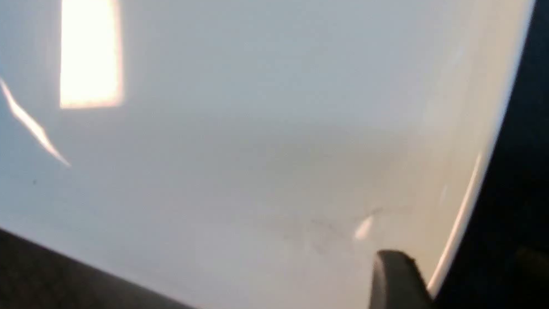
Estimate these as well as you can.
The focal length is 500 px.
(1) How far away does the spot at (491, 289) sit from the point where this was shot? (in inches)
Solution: 6.0 inches
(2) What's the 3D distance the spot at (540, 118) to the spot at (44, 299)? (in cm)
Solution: 22.7 centimeters
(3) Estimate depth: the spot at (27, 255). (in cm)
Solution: 24.5 centimeters
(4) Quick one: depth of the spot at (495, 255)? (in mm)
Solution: 151 millimeters
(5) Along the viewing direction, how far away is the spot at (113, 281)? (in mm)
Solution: 221 millimeters
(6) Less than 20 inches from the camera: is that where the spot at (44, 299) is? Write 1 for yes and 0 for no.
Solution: 1
